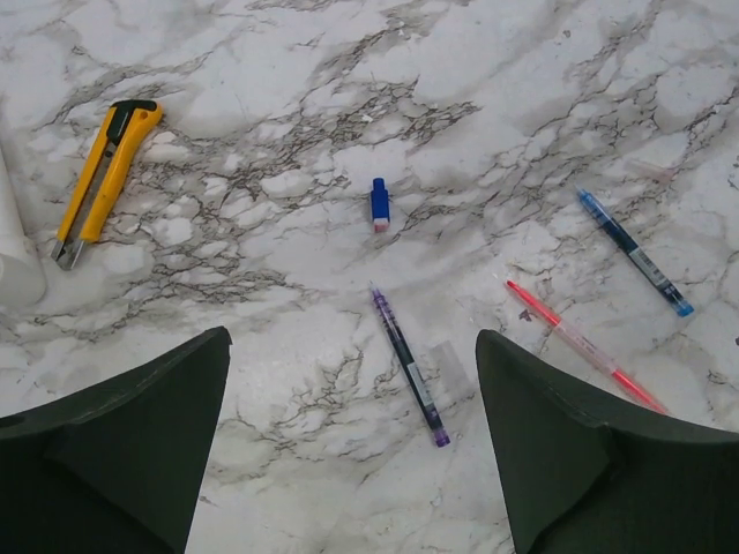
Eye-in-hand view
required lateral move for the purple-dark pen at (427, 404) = Right.
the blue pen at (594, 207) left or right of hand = Right.
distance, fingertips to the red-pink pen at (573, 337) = 21.9 cm.
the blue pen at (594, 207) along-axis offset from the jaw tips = 17.7 cm.
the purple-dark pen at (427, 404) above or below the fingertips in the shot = Below.
